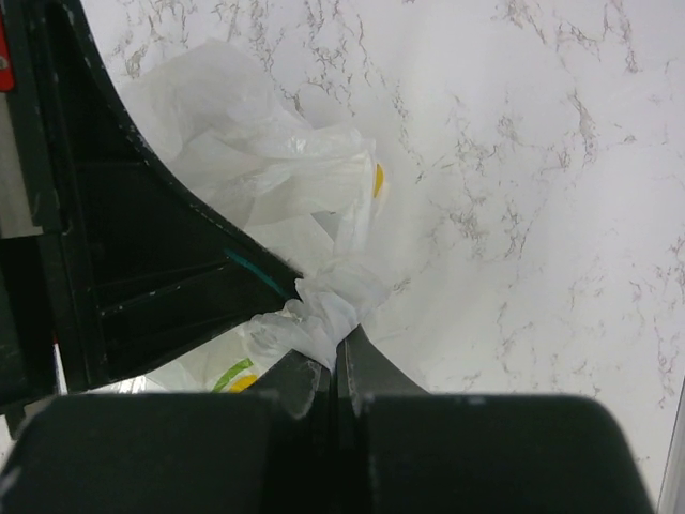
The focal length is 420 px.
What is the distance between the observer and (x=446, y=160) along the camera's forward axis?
39.7cm

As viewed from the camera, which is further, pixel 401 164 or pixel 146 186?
pixel 401 164

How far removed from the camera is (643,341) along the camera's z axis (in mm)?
411

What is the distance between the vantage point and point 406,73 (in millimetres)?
396

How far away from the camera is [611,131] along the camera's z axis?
41.5 centimetres

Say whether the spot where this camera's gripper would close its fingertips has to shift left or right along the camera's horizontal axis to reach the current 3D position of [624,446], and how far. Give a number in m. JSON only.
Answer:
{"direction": "right", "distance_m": 0.024}

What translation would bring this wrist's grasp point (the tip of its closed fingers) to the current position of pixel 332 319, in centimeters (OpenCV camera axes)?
(-0.1, -0.2, -2.1)

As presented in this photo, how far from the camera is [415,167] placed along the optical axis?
1.293 feet

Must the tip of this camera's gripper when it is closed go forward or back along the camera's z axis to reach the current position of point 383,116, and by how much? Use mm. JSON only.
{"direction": "forward", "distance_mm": 243}

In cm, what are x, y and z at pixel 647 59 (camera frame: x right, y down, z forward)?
(31.1, -20.2, 42.1)

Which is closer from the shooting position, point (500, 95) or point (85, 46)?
point (85, 46)

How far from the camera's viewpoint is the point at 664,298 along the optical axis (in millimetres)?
415

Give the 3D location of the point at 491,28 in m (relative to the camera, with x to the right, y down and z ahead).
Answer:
(0.148, -0.225, 0.406)

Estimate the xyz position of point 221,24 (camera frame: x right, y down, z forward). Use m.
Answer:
(-0.110, -0.214, 0.380)

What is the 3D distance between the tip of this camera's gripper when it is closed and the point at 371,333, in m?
0.24

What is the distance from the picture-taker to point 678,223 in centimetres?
41.9

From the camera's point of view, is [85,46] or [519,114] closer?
[85,46]

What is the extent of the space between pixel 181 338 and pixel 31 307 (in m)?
0.05

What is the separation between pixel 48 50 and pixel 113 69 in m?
0.34

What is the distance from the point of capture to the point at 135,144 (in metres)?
0.10

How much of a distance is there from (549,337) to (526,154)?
0.18 m

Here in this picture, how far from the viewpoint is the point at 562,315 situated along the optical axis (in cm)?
40.4

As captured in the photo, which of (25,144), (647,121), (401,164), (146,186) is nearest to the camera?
(25,144)

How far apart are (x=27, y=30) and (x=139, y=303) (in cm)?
7.4

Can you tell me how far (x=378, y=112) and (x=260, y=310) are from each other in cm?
28.6

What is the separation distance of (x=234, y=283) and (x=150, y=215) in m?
0.04

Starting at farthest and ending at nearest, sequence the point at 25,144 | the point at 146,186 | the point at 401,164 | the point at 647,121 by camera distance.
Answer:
the point at 647,121
the point at 401,164
the point at 146,186
the point at 25,144
